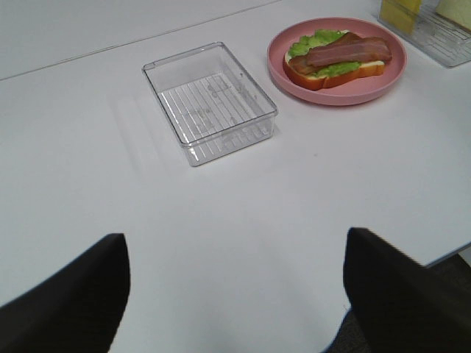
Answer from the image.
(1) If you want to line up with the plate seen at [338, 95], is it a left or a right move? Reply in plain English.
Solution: Right, I think.
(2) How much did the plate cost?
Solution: The photo doesn't show the plate's price, so I can't tell.
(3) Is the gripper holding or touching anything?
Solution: No, the gripper's fingers are open and don't appear to be holding anything.
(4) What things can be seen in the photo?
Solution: wire baskets, pink plate, bread with toppings, yellow item, white table, gripper fingers
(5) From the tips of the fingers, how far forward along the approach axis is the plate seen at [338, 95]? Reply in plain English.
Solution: 40.3 centimetres or so.
